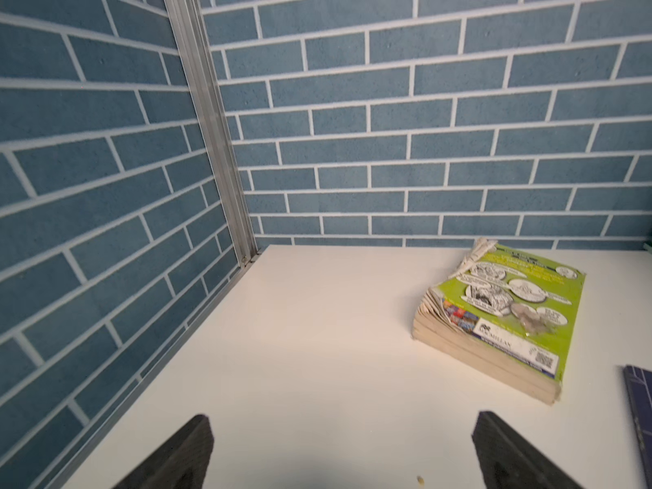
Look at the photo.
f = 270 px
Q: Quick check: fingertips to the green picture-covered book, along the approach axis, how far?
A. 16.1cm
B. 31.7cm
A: A
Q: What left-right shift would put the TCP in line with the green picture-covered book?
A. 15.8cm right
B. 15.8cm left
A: A
